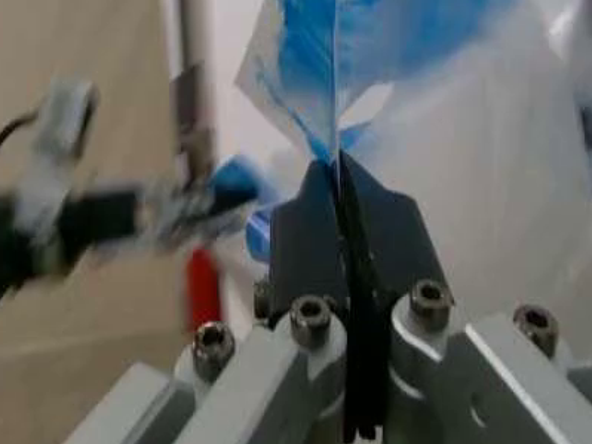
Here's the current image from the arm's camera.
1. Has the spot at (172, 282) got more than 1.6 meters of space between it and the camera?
Yep
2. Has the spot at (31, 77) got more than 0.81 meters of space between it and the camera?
Yep
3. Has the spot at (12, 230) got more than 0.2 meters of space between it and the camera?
Yep
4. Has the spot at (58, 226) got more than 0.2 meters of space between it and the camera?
Yep
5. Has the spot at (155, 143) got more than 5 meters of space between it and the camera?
Nope
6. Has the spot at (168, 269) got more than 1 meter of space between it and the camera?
Yep
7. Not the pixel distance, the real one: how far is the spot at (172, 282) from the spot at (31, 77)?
0.88 meters
